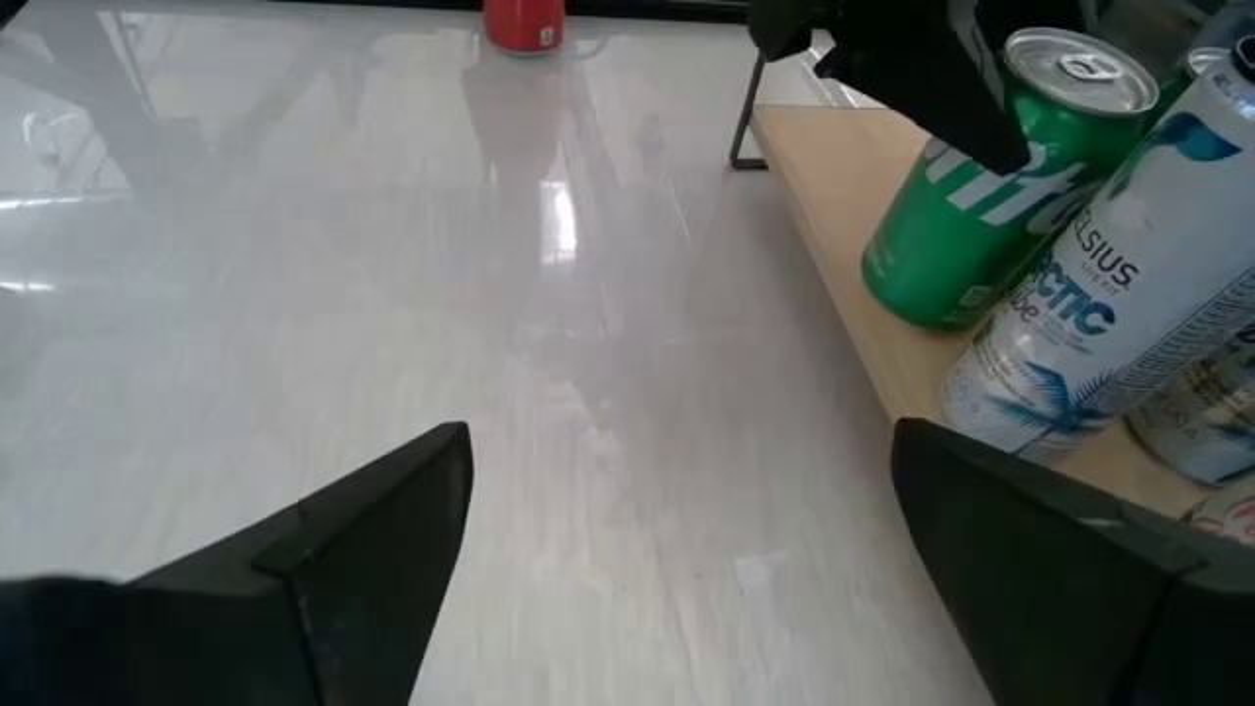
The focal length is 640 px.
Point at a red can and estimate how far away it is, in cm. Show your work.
Pixel: (530, 38)
Edge pixels: (487, 27), (561, 27)
Apparent span = 561 − 487 = 74 px
Actual span ≈ 6.0 cm
Distance = focal length × actual span ÷ apparent span = 640 × 6.0 ÷ 74 = 51.9 cm
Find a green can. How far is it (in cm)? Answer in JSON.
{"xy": [969, 222], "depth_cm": 26.1}
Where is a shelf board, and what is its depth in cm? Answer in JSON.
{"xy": [838, 153], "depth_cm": 40.3}
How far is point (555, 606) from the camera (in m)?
0.254
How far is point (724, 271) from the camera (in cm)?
39.2
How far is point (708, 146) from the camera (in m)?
0.476
